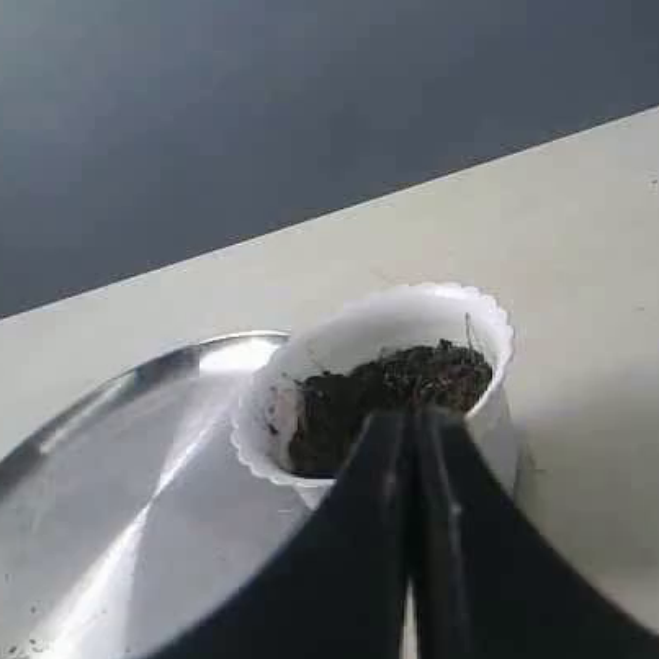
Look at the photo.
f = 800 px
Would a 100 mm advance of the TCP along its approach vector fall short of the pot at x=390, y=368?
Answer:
Yes.
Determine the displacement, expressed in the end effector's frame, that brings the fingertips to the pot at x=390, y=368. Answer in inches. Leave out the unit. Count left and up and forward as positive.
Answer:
[+0.4, -4.5, +9.5]
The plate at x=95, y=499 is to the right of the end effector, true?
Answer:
No.
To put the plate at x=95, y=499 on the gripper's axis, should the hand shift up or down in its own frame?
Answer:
down
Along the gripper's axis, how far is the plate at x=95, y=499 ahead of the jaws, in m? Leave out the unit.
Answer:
0.299
